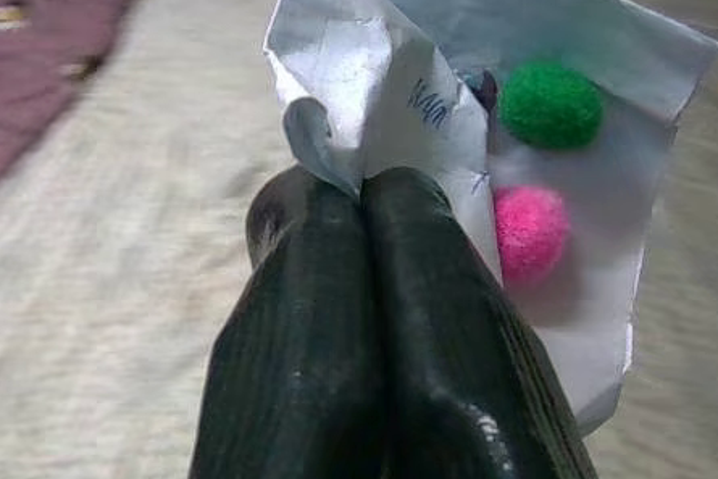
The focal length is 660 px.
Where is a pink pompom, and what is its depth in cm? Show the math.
Location: (534, 228)
Edges: (529, 185), (538, 282)
Span in pixels = √((538 - 529)² + (282 - 185)²) = 97 px
True span ≈ 2.0 cm
Distance = focal length × true span / span in pixels = 660 × 2.0 / 97 = 13.6 cm
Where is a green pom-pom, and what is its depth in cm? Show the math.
Location: (552, 110)
Edges: (502, 90), (600, 123)
Span in pixels = √((600 - 502)² + (123 - 90)²) = 103 px
True span ≈ 2.1 cm
Distance = focal length × true span / span in pixels = 660 × 2.1 / 103 = 13.5 cm
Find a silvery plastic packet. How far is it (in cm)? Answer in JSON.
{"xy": [379, 18], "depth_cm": 11.1}
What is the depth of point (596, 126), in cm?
13.3
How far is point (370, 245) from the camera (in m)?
0.081
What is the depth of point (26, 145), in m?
0.901
